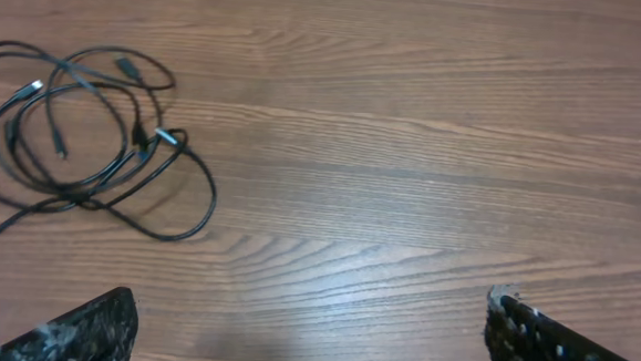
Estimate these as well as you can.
**Question:** camera to pixel (10, 172) distance pls
Answer in a sentence.
**Answer:** Looking through the camera, pixel (10, 172) is about 15.1in away.

**Question:** Of pixel (2, 44) and pixel (376, 284), which has the smaller depth? Answer in a sentence.
**Answer:** When pixel (2, 44) and pixel (376, 284) are compared by distance to the camera, the closer is pixel (376, 284).

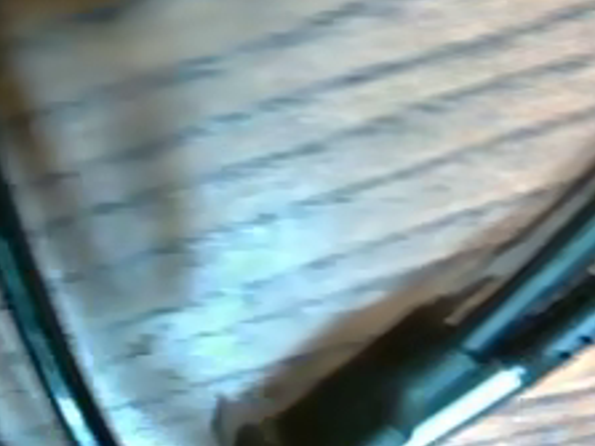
**Question:** camera to pixel (540, 188) distance pls
Answer in a sentence.
**Answer:** Looking through the camera, pixel (540, 188) is about 4.5in away.

**Question:** Of pixel (433, 377) and pixel (153, 68), which has the smaller depth? Answer in a sentence.
**Answer:** When pixel (433, 377) and pixel (153, 68) are compared by distance to the camera, the closer is pixel (153, 68).

